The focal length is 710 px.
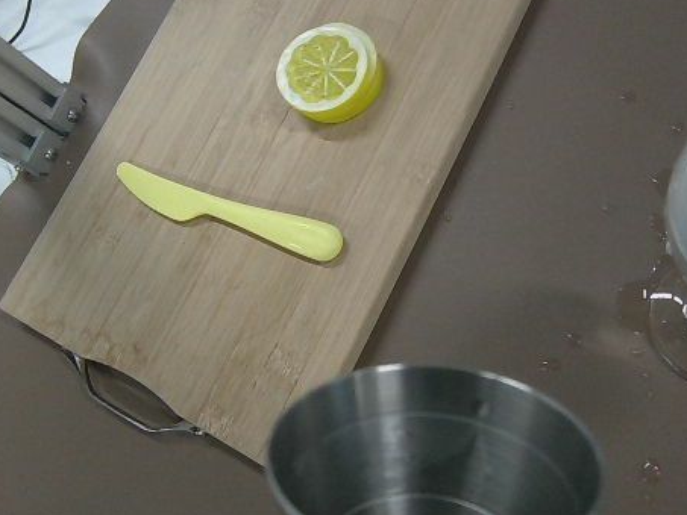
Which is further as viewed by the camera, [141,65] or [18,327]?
[141,65]

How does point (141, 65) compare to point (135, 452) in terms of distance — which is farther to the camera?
point (141, 65)

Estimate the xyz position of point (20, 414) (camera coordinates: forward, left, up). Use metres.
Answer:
(0.418, 0.190, -0.093)

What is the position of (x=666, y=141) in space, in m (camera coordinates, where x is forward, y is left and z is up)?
(0.395, -0.182, 0.066)

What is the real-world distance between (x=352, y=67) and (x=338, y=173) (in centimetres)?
6.6

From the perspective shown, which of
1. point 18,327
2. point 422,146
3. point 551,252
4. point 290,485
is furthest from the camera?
point 18,327

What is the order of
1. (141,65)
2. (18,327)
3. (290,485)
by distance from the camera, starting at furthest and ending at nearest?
(141,65) → (18,327) → (290,485)

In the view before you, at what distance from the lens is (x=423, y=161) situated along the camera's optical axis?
404 mm

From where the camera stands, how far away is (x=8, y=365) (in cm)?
43.6

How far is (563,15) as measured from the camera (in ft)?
1.455

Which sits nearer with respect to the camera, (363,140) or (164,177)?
(363,140)

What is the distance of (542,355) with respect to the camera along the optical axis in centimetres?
36.1

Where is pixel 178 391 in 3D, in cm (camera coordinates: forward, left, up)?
(39.3, 9.2, -7.5)

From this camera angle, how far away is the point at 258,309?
0.395m

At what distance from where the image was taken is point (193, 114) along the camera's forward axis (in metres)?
0.468

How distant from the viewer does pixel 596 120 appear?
0.410m

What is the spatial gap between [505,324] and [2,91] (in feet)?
1.154

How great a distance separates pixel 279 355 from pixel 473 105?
0.184m

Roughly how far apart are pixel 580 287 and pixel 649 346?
45 mm

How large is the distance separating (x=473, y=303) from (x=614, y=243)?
0.082m

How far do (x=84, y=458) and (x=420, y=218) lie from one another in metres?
0.231

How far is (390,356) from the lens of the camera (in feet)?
1.242

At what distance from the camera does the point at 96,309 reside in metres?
0.431
